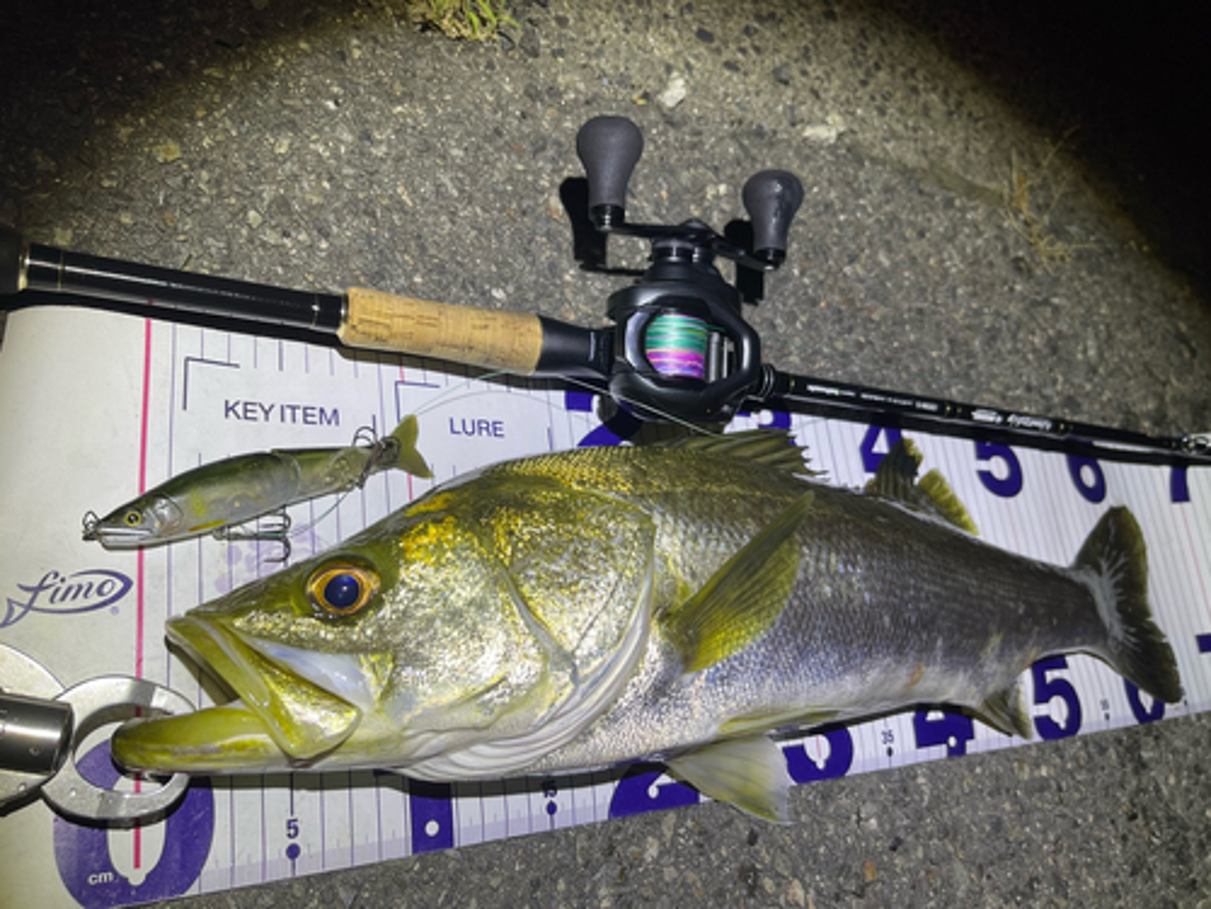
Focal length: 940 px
| the cork rod grip - width | 2.3 cm |
| the baitcasting reel width, estimated | 8.0 cm |
| the fishing lure at (x=253, y=490) actual length | 13.3 cm |
| larger_object the baitcasting reel vs the cork rod grip | The baitcasting reel |
